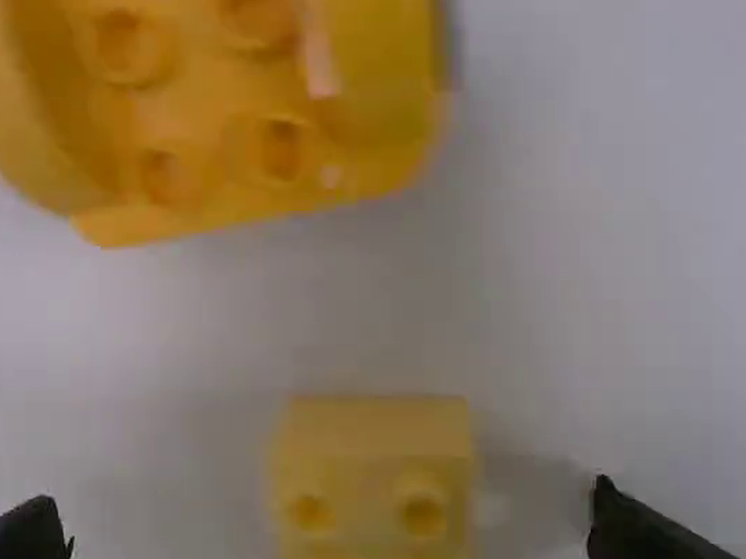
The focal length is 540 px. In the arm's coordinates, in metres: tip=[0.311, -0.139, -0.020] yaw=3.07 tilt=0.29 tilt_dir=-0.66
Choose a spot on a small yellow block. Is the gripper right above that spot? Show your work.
Small yellow block: pixel (375, 529)
Where the gripper would land: (328, 523)
Offset right in the image ≈ 0.010 m
Offset up in the image ≈ 0.006 m
Image right, in the arm's axes = (cos(yaw), sin(yaw)) = (cos(3.07), sin(3.07)) = (-0.997, 0.072)
Image up, in the arm's axes = (-sin(yaw), cos(yaw)) = (-0.072, -0.997)
Move = offset right × image right + offset up × image up = 0.010 × (-0.997, 0.072) + 0.006 × (-0.072, -0.997) = (-0.010, -0.005) m
Goal = tip + move = (0.311, -0.139) + (-0.010, -0.005) = (0.301, -0.144) m
Length of the move = √((-0.010)² + (-0.005)²) = 0.011 m
Lined up (within 0.02 m)? 0.011 < 0.02, so yes
